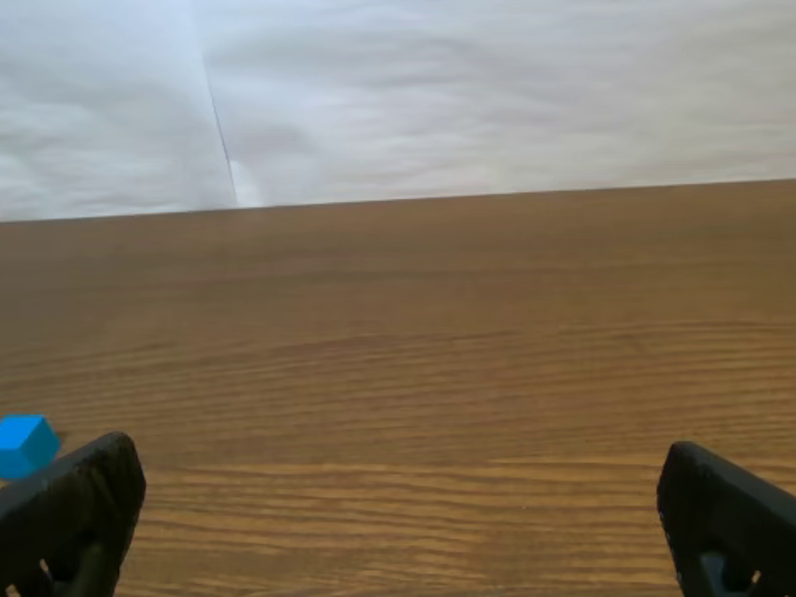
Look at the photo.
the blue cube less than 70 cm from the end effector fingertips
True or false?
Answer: true
